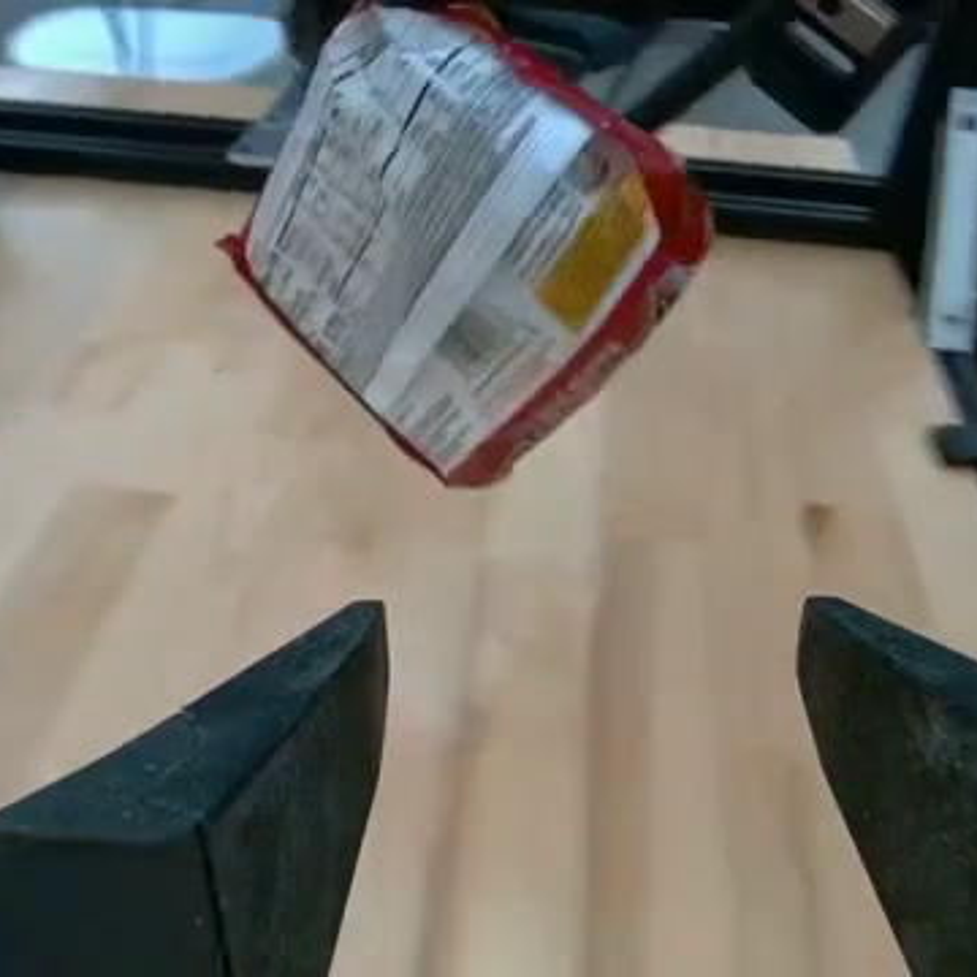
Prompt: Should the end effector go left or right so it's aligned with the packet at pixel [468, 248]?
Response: From what I can see, left.

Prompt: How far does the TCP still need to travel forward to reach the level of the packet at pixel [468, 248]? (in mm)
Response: Approximately 111 mm.

